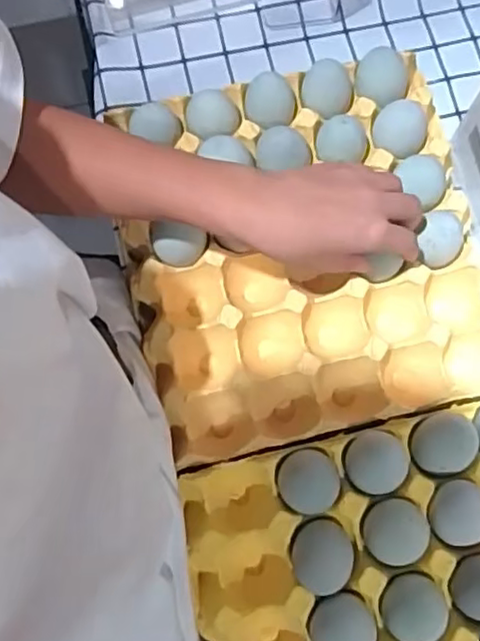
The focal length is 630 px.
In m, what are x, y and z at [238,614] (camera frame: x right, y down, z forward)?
(0.001, 0.192, 0.420)

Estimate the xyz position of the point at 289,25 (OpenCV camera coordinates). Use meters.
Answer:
(0.052, -0.295, 0.615)

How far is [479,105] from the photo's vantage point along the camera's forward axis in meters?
0.528

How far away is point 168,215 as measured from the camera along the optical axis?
15.60 inches

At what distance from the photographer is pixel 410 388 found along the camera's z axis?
48.6cm

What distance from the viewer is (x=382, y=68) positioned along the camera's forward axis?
51.1 cm

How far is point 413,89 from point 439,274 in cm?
15.9

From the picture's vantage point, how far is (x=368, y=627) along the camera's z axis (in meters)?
0.414

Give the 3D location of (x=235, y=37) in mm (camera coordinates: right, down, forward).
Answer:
(-2, -282, 615)

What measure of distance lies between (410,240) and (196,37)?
1.082 ft

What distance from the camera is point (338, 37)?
24.46 inches

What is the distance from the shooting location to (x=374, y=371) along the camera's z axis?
0.468 metres

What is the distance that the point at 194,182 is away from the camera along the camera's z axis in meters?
0.389

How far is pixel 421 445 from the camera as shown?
444mm

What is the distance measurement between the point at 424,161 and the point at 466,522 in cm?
27.1
